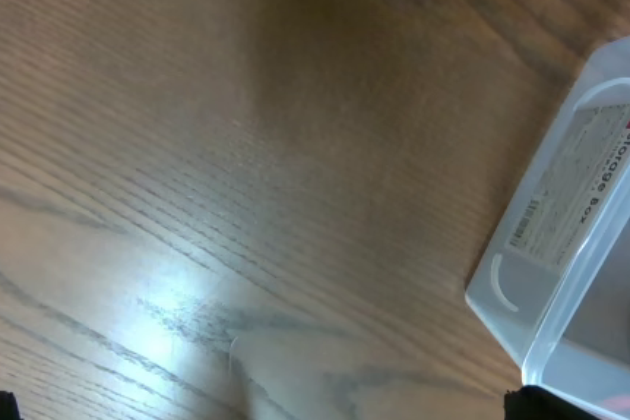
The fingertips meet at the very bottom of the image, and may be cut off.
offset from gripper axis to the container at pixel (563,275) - right by 11.5 centimetres / down by 2.3 centimetres
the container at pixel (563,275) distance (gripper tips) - 15.1 centimetres
